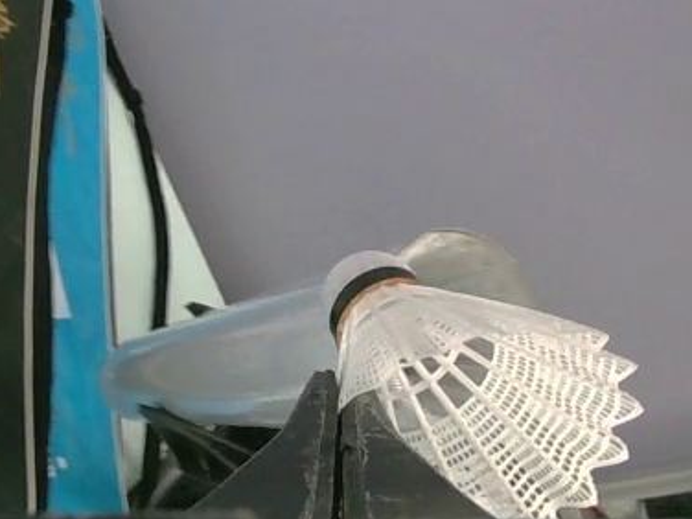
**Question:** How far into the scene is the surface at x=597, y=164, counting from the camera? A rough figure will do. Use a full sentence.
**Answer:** The distance between the lens and the surface at x=597, y=164 is 81 centimeters.

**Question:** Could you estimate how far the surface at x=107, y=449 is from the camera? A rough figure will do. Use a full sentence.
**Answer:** Along the camera's viewing axis, the surface at x=107, y=449 is 63 centimeters out.

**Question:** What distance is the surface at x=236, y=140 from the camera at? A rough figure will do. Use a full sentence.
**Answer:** Seen from the camera, the surface at x=236, y=140 lies at a depth of 91 centimeters.

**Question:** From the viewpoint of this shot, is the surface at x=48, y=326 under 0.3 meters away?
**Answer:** No.

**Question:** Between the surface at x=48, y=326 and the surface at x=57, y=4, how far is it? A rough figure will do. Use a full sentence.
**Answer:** The distance separating the surface at x=57, y=4 and the surface at x=48, y=326 is roughly 34 centimeters.

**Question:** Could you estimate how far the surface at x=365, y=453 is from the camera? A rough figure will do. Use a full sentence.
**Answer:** The depth of the surface at x=365, y=453 is 9 centimeters.

